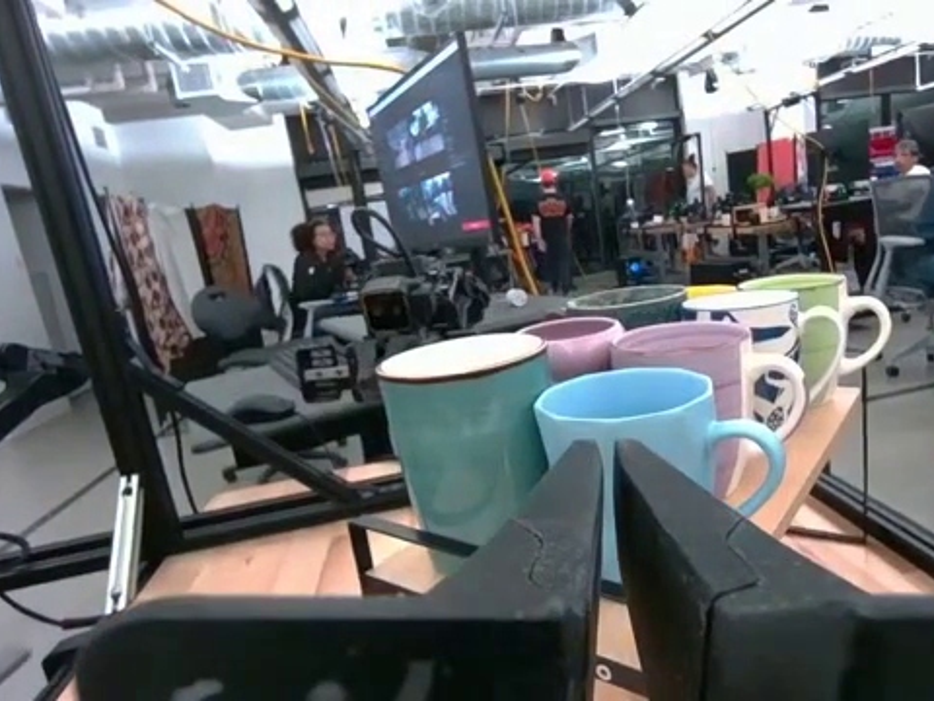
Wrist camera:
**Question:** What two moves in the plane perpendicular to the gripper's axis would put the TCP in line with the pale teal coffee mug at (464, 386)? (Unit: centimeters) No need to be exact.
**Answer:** Left 5 centimeters, down 7 centimeters

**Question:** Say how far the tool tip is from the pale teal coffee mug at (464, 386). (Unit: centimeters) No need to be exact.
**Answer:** 21 centimeters

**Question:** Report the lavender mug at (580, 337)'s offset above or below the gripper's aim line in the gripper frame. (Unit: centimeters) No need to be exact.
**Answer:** Down 8 centimeters

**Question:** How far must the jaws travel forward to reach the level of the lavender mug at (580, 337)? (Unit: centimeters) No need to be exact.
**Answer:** 30 centimeters

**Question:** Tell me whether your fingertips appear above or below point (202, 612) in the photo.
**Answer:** Above

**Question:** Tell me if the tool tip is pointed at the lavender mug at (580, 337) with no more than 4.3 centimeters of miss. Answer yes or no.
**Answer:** No

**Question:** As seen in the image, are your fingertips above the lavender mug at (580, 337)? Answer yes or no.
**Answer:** No

